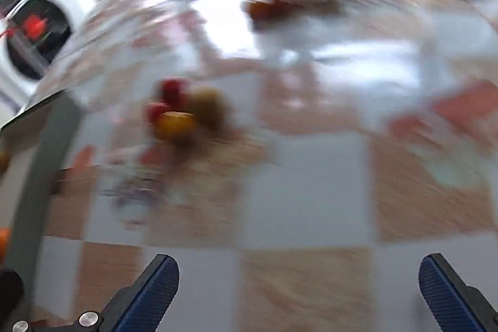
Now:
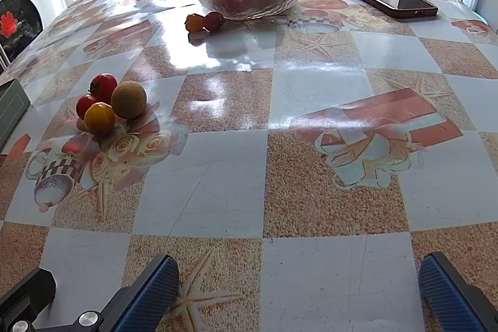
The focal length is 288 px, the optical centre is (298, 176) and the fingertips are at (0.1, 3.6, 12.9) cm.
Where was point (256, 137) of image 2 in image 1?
[348, 138]
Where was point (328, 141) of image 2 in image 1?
[418, 140]
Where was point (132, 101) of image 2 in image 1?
[209, 106]
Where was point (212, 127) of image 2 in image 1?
[300, 129]
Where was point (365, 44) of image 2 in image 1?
[434, 25]
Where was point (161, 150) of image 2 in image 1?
[254, 159]
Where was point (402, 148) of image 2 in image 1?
[485, 145]
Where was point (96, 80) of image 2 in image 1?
[160, 84]
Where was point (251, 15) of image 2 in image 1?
out of view
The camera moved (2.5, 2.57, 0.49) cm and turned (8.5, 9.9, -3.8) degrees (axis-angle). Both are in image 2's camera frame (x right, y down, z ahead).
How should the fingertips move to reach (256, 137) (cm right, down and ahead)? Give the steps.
Same point in image 1: (348, 138)
Lens distortion: small
Corrected for the turn = (348, 138) rotated by (-8.5, -9.9, 3.8) degrees = (298, 183)
Disparity in y = 183 − 137 = 46 px
Pixels from centre = 183 − 176 = 7 px
Depth = (focal length × move down − pixels from centre × move ahead) / disparity = (288 × 2.57 − 7 × 0.49) / 46 = (740.16 − 3.43) / 46 = 736.73 / 46 = 16.0 cm
Right of the camera = (x − centre x) × depth / focal length = (256 − 298) × 16.0 / 288 = -2.3 cm
Down from the camera = (y − centre y) × depth / focal length = (137 − 176) × 16.0 / 288 = -2.2 cm
From the fingertips = (right, down, depth) − fingertips = (-2.3, -2.2, 16.0) − (0.1, 3.6, 12.9) = (-2.4, -5.8, 3.1) cm
Between the fingers? no
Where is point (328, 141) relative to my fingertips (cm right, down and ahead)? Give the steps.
Same point in image 1: (418, 140)
Lens distortion: small
Corrected for the turn = (418, 140) rotated by (-8.5, -9.9, 3.8) degrees = (363, 190)
Disparity in y = 190 − 141 = 49 px
Pixels from centre = 190 − 176 = 14 px
Depth = (focal length × move down − pixels from centre × move ahead) / disparity = (288 × 2.57 − 14 × 0.49) / 49 = (740.16 − 6.86) / 49 = 733.3 / 49 = 15.0 cm
Right of the camera = (x − centre x) × depth / focal length = (328 − 298) × 15.0 / 288 = 1.6 cm
Down from the camera = (y − centre y) × depth / focal length = (141 − 176) × 15.0 / 288 = -1.8 cm
From the fingertips = (right, down, depth) − fingertips = (1.6, -1.8, 15.0) − (0.1, 3.6, 12.9) = (1.5, -5.4, 2.1) cm
Between the fingers? no
